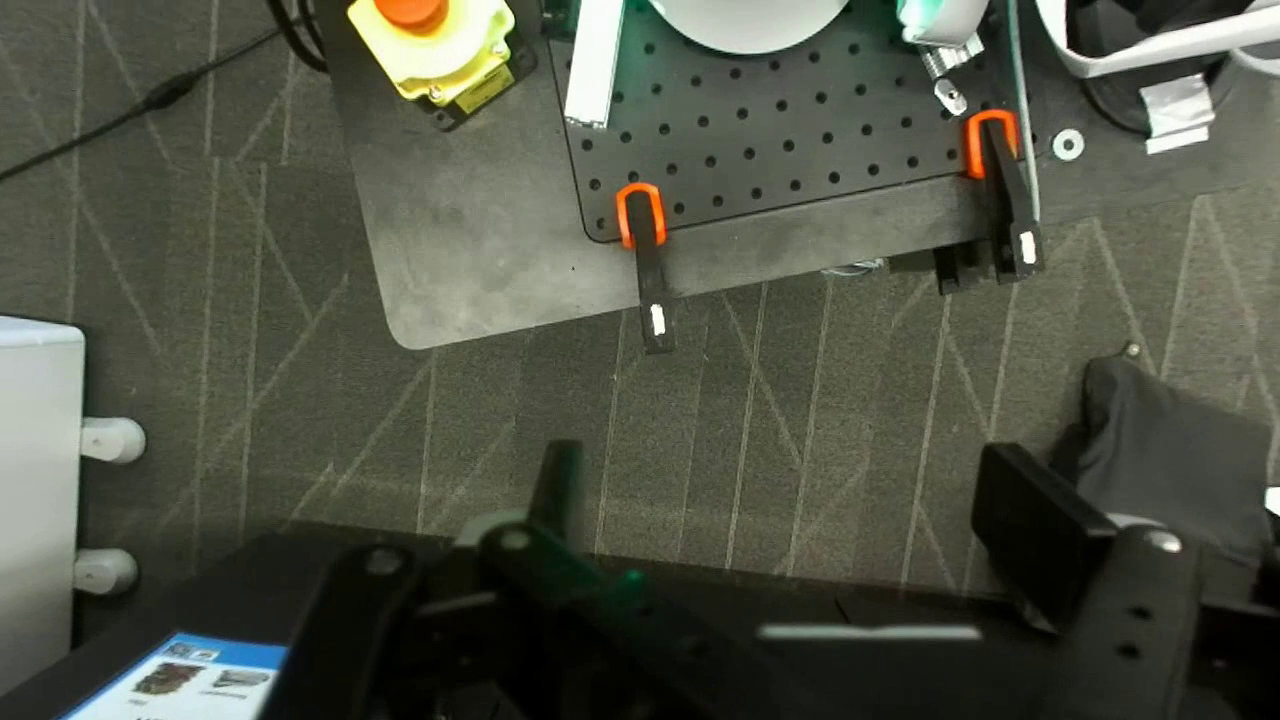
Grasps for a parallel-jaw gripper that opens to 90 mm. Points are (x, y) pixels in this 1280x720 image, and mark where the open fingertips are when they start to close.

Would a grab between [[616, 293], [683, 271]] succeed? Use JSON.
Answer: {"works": true}

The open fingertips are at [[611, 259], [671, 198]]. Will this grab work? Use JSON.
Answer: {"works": false, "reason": "slips"}

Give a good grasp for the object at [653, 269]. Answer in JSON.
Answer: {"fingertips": [[620, 270], [678, 266]]}

